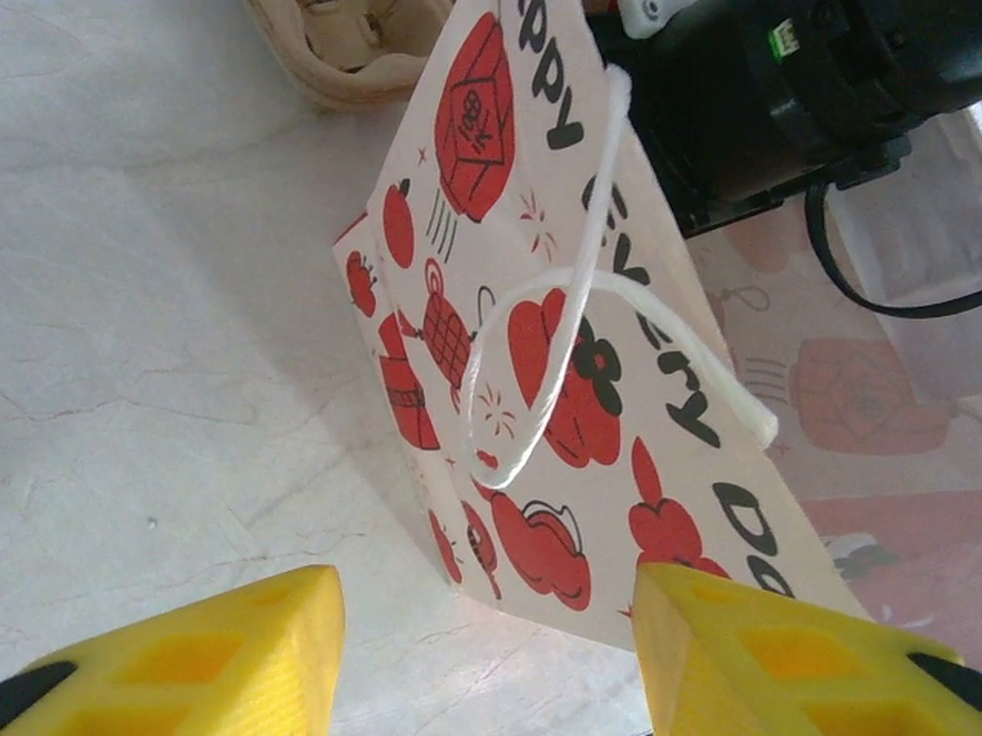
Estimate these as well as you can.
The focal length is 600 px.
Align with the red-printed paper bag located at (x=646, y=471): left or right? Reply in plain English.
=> Compared with the jaws, the red-printed paper bag is off to the right.
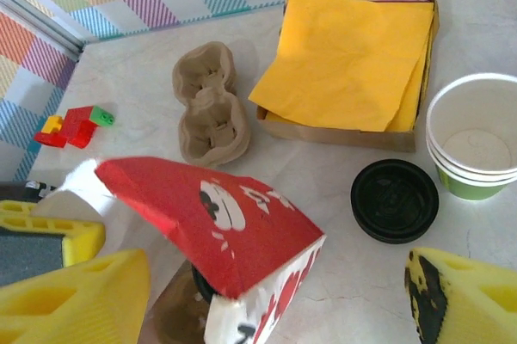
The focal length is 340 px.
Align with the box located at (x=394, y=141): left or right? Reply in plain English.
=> Compared with the jaws, the box located at (x=394, y=141) is off to the right.
